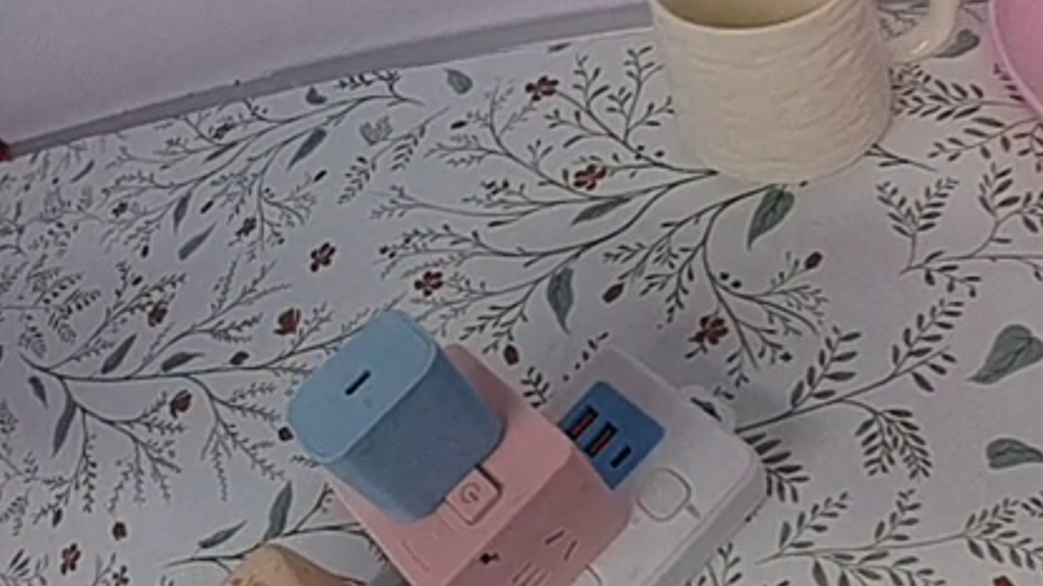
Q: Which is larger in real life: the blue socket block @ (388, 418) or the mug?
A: The mug.
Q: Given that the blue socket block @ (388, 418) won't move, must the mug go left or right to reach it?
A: Left.
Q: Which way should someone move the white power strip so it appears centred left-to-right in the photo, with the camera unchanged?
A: Left.
